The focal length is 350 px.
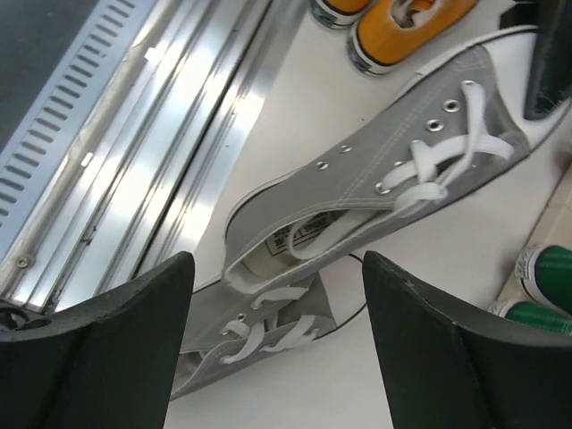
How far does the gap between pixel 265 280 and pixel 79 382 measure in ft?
0.50

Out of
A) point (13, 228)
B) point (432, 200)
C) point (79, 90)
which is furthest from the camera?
point (79, 90)

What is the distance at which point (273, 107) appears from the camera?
0.35 metres

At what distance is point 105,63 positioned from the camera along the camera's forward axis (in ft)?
0.99

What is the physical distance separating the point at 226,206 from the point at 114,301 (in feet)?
0.77

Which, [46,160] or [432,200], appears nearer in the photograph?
[432,200]

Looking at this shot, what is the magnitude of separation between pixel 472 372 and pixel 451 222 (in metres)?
0.38

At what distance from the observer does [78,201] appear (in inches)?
11.22

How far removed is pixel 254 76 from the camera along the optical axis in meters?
0.35

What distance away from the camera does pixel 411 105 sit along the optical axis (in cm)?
20.1

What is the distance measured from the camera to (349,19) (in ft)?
1.20

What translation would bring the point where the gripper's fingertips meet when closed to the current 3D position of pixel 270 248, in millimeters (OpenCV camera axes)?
(-6, -2, 65)

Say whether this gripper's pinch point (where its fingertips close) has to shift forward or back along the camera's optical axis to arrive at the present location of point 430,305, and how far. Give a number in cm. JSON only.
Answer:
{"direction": "back", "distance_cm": 5.7}

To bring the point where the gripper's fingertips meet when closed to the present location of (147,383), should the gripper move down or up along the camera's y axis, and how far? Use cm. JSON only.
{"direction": "down", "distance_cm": 2.7}

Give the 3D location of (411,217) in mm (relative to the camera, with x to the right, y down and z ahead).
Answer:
(67, 0, 187)

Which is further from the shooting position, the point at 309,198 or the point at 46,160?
the point at 46,160

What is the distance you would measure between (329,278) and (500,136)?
198mm

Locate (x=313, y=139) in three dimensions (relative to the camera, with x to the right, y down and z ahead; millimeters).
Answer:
(28, -80, 362)

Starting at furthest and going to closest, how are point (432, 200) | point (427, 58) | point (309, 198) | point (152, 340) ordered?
point (427, 58) → point (309, 198) → point (432, 200) → point (152, 340)

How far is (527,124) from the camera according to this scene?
0.21 meters

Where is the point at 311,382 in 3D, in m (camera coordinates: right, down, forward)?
(0.024, 0.156, 0.331)

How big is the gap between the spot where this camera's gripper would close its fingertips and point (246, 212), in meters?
0.07

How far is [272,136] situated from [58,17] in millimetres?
208

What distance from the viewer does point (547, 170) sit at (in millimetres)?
470

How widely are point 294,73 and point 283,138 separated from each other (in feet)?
0.24

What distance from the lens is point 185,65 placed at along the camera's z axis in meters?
0.33

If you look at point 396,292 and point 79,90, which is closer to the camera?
point 396,292
